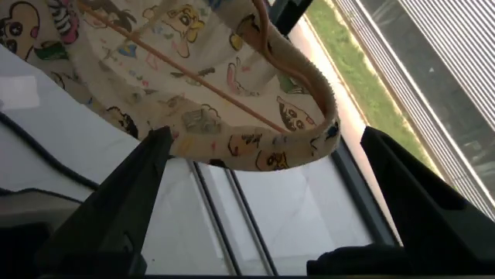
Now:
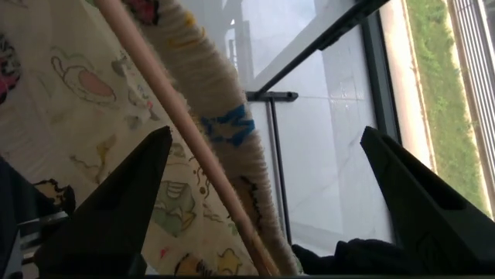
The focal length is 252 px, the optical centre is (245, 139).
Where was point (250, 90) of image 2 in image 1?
hidden
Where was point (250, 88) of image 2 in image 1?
hidden
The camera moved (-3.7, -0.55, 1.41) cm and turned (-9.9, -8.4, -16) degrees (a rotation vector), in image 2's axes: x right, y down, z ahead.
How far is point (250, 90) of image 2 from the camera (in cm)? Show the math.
Match in image 1: hidden, so can't triangulate
Depth ≈ 97.3 cm
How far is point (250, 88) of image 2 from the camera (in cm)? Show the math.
Match in image 1: hidden, so can't triangulate
Depth ≈ 96.9 cm
